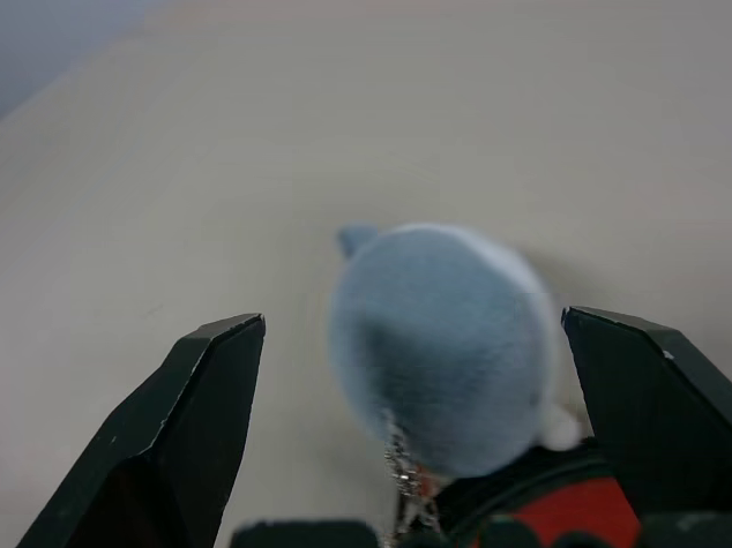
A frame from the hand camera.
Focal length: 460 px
Input: How far is the spot at (472, 241) from where the picture was taken in inches?
Output: 4.8
Input: How far is the spot at (512, 285) from where the picture was taken in inches?
Output: 4.8
Input: How far is the grey pompom at (441, 344) from where the picture was taken in inches?
Output: 4.9
